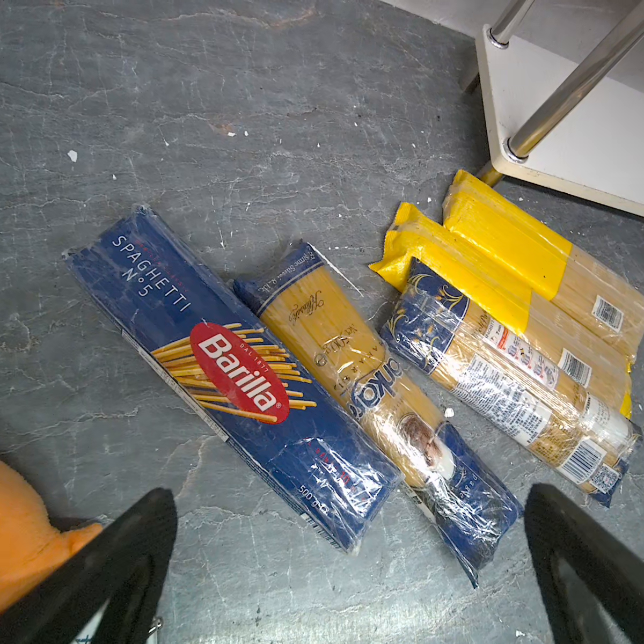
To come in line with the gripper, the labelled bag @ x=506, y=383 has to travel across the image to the left.
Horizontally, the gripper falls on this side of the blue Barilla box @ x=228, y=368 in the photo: right
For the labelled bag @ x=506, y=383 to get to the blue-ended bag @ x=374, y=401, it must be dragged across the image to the left.
